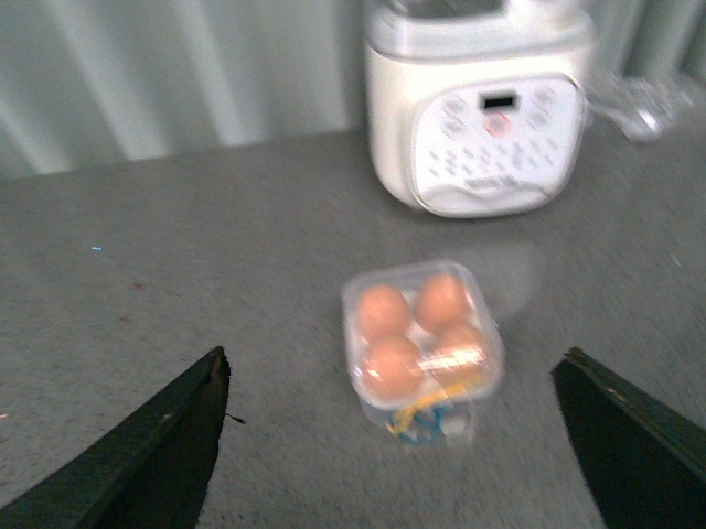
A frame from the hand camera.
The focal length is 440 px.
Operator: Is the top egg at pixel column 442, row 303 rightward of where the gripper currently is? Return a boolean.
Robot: True
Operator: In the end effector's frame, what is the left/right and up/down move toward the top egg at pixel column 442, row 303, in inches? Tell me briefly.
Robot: Move the gripper 2.2in right and 4.3in down.
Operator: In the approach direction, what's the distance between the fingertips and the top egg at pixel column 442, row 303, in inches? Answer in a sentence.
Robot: The axial distance from the jaws to the top egg at pixel column 442, row 303 is 7.2in.
